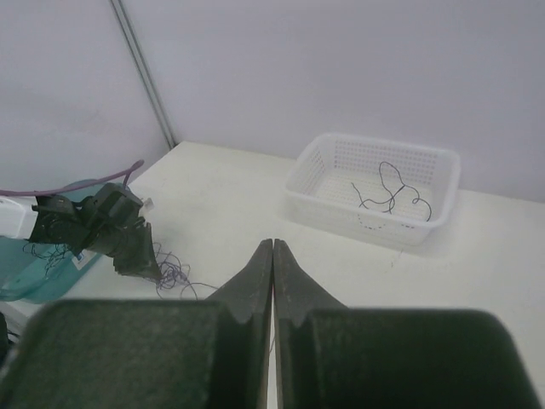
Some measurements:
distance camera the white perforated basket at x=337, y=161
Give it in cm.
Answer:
Somewhere near 93 centimetres.
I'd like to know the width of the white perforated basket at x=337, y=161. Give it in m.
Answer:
About 0.36 metres across.
